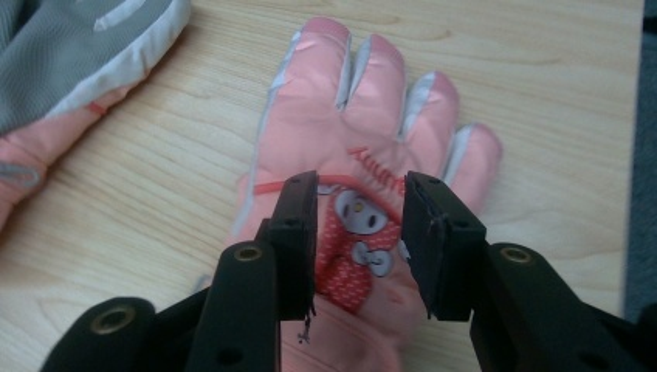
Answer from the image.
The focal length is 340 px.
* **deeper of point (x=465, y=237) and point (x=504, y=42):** point (x=504, y=42)
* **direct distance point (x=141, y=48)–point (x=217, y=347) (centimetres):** 18.7
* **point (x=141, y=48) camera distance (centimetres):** 18.3
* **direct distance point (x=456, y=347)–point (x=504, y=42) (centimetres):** 17.7
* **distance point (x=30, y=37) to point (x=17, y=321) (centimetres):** 13.7
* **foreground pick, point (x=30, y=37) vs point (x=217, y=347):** point (x=217, y=347)
